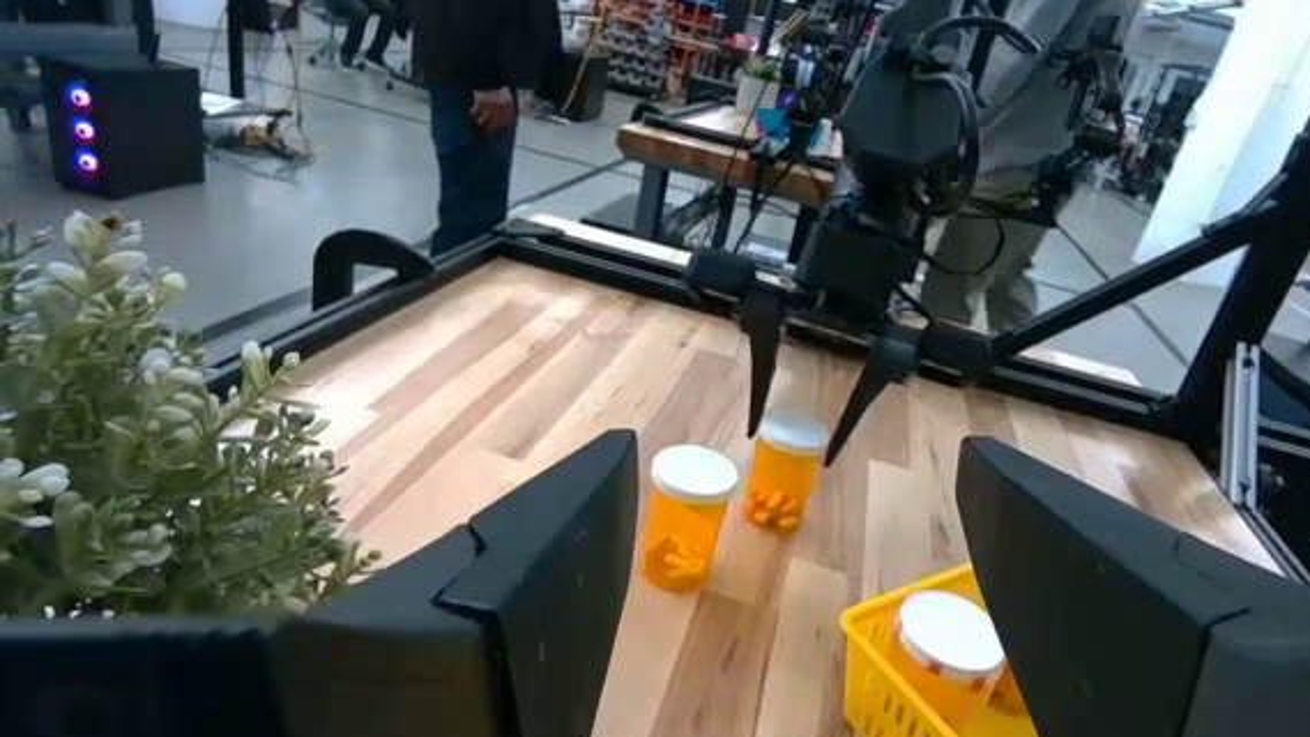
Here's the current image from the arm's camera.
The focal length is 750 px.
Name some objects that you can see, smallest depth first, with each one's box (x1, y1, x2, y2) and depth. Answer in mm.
1. green potted plant: [0, 212, 375, 617]; 142 mm
2. orange pill bottle: [889, 592, 1006, 730]; 301 mm
3. orange pill bottle: [640, 445, 739, 592]; 373 mm
4. wooden workbench: [617, 106, 843, 240]; 1650 mm
5. black computer tower: [41, 55, 205, 200]; 2872 mm
6. black computer tower: [564, 53, 608, 122]; 4782 mm

